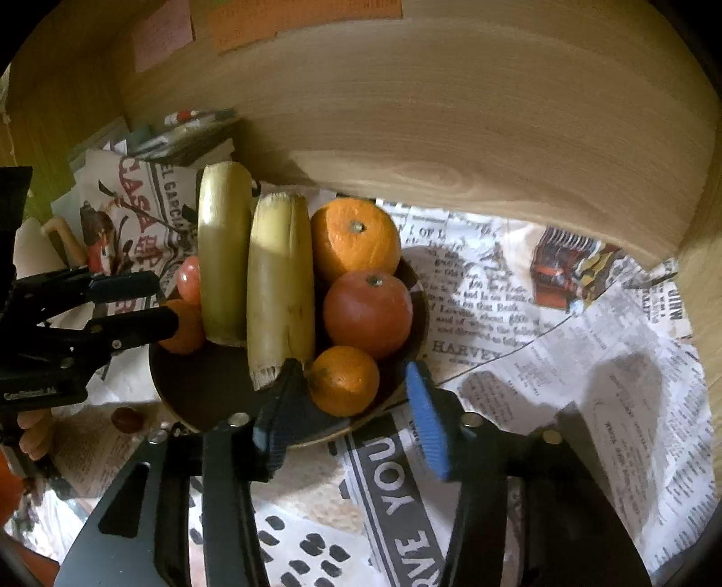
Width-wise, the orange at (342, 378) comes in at three centimetres.
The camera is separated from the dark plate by fourteen centimetres.
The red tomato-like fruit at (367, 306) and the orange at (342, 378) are four centimetres apart.
